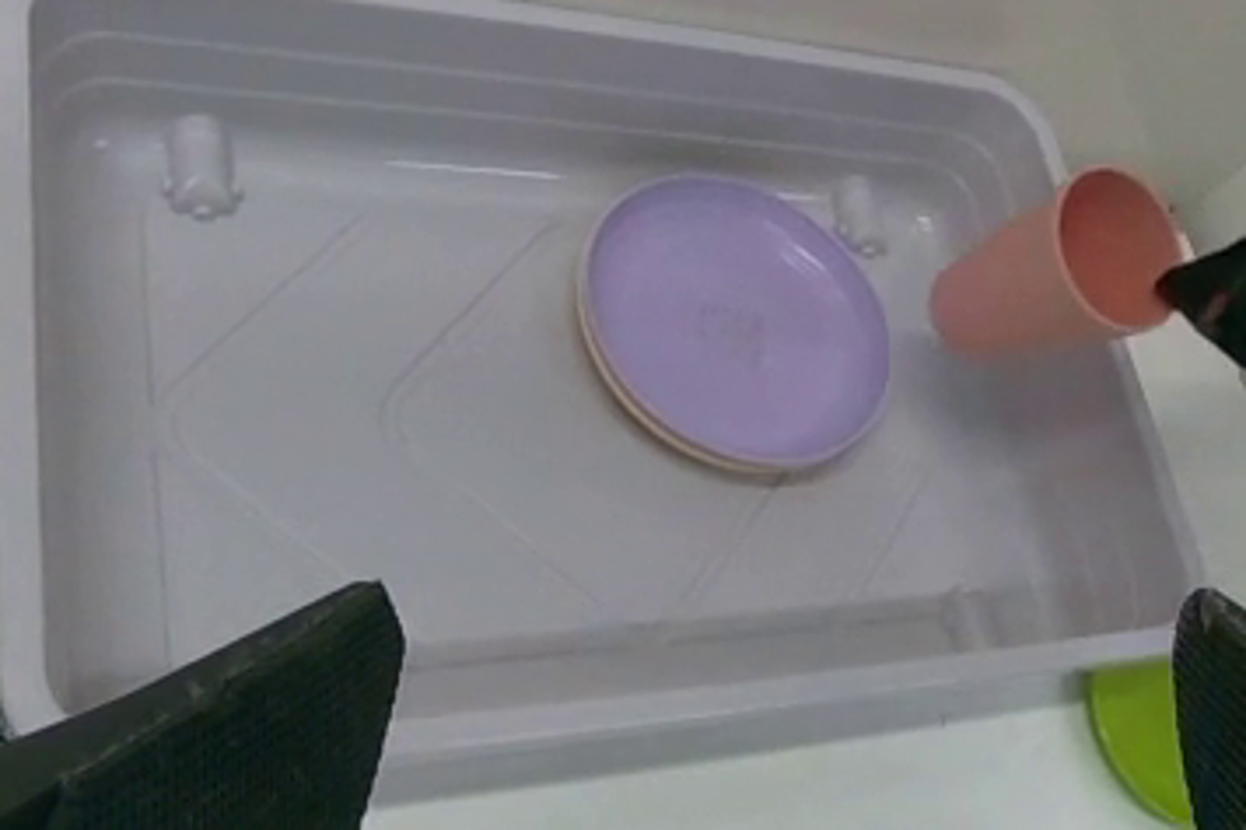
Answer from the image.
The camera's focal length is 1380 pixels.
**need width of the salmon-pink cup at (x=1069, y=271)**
~75 mm

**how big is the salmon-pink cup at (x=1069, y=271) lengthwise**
~147 mm

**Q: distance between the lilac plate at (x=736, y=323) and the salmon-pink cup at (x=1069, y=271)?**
~216 mm

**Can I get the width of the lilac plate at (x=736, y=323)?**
~200 mm

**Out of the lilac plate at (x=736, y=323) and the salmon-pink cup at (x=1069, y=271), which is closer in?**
the salmon-pink cup

